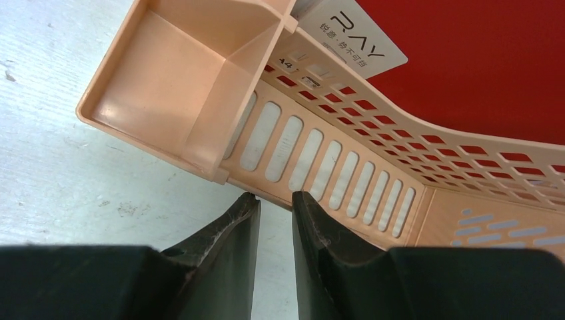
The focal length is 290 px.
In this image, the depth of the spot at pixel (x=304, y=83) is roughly twenty centimetres.
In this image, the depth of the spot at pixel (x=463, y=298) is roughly three centimetres.
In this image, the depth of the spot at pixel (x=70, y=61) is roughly seventeen centimetres.
